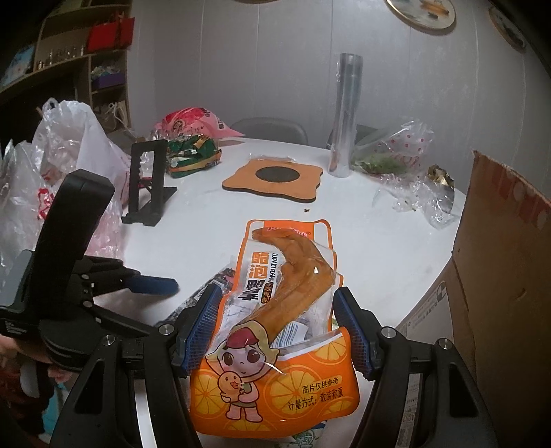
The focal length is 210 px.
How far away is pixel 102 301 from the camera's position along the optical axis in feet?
0.618

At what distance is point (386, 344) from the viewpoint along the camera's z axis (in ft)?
0.217

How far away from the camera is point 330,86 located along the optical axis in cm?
86.4

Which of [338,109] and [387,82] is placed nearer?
[338,109]

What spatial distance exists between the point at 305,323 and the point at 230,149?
660mm

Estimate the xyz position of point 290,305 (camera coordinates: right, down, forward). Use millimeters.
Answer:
(9, 38, 109)

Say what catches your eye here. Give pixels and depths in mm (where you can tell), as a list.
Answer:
- orange duck-wing pack (276, 330): 94 mm
- cardboard box (499, 292)
- silver roll (344, 114): 403 mm

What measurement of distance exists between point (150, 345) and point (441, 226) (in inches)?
19.02

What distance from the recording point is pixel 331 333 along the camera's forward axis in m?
0.086

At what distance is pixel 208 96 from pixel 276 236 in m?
1.358

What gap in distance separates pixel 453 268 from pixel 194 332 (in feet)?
0.483

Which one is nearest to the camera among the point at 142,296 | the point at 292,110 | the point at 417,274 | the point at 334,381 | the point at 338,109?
the point at 334,381

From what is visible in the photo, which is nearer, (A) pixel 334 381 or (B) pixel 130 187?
(A) pixel 334 381

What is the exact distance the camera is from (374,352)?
6.5cm

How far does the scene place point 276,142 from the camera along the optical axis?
73.1cm

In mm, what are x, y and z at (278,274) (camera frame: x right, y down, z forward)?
(2, 26, 137)

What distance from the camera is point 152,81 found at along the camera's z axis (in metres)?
1.084

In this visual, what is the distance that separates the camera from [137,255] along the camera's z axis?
0.843 feet
